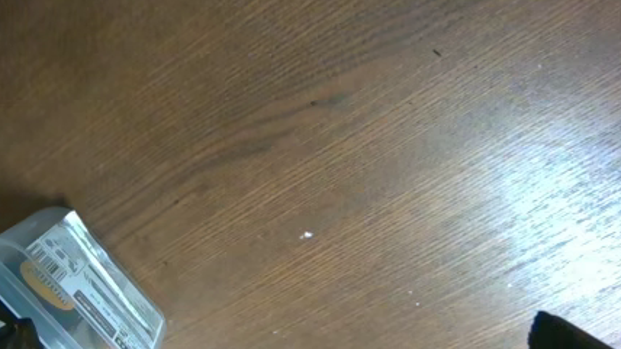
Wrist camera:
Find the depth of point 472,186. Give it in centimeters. About 29.4 centimeters.
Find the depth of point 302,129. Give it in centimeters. About 27.9 centimeters.
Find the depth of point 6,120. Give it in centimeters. About 26.6 centimeters.
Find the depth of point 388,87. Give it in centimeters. About 27.5 centimeters.
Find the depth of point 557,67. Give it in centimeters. About 27.8 centimeters.
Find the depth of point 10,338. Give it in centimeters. About 7.7 centimeters.
